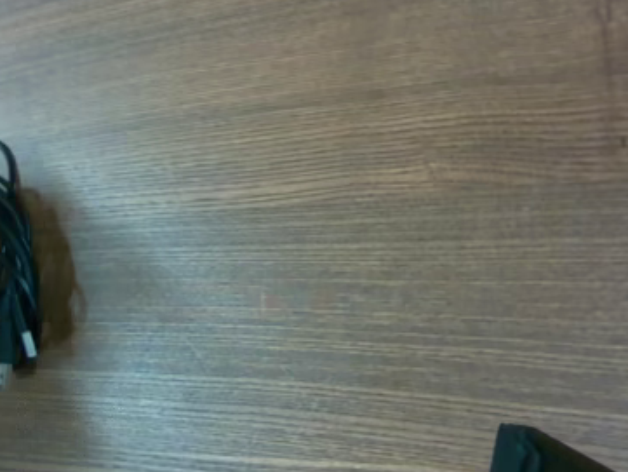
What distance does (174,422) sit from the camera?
0.851 ft

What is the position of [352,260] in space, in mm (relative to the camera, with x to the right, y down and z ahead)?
(16, 11, 263)

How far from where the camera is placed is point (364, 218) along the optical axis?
10.52 inches

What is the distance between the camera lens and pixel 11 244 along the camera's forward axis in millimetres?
281

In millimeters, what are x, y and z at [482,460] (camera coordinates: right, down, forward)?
(65, 89, 232)

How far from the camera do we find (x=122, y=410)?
26.6cm

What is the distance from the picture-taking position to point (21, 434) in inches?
10.75

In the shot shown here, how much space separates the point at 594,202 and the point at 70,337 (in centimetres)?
25.3

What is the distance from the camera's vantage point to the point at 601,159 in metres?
0.254

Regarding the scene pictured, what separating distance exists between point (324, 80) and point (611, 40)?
0.126 m

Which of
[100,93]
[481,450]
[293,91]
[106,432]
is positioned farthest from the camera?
[100,93]

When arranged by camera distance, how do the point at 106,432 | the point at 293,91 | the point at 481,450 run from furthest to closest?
the point at 293,91 → the point at 106,432 → the point at 481,450

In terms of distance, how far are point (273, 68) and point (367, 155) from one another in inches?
2.83

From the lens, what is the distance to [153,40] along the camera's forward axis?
32.0 centimetres

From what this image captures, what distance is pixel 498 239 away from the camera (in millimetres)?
253

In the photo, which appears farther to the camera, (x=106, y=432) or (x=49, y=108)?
(x=49, y=108)

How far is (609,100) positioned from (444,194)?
0.255 ft

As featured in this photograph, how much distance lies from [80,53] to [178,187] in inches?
4.66

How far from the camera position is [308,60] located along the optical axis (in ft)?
0.970

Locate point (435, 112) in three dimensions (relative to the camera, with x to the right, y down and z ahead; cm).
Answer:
(5.5, -5.8, 27.4)

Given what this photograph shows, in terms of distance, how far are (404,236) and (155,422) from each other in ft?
0.479

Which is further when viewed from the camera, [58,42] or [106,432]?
[58,42]
